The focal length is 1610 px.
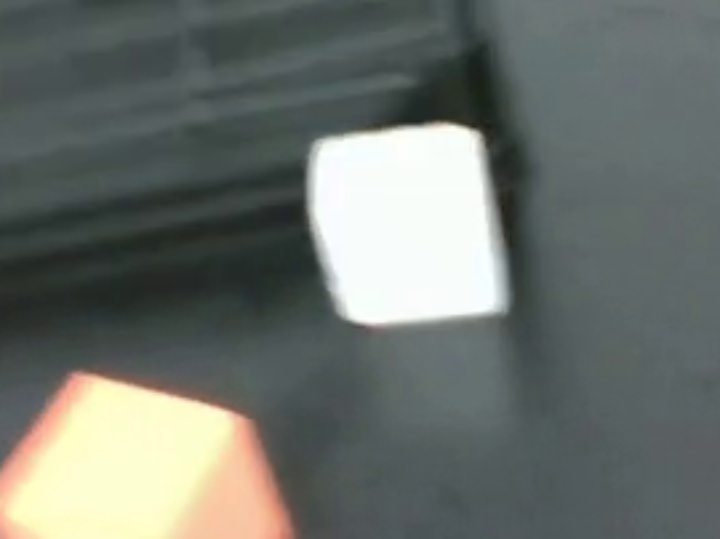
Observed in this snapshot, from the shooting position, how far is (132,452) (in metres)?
0.325

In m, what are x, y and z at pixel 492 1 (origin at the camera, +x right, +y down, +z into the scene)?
(0.041, -0.082, 0.495)

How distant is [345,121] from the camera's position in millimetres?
435

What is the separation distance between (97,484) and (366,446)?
0.072m

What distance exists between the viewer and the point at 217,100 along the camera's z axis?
0.450 m

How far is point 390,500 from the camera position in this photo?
0.357 m

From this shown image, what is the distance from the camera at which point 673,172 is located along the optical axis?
423mm

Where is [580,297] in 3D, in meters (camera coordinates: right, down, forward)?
(0.053, 0.007, 0.394)

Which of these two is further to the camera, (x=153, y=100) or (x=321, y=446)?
(x=153, y=100)

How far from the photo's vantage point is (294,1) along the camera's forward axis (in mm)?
486

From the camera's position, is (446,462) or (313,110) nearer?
(446,462)

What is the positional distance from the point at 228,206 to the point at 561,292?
0.089 metres

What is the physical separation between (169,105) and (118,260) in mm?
54

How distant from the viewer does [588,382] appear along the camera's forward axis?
37.3cm

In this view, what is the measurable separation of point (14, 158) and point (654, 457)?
19.3 cm

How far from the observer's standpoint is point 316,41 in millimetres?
468

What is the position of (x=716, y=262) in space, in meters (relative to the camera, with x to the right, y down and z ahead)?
(0.086, -0.002, 0.396)

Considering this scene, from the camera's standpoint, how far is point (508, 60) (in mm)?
472

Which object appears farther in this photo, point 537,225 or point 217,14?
point 217,14

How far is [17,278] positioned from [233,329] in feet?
0.206

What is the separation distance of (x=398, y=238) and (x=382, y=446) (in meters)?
0.050
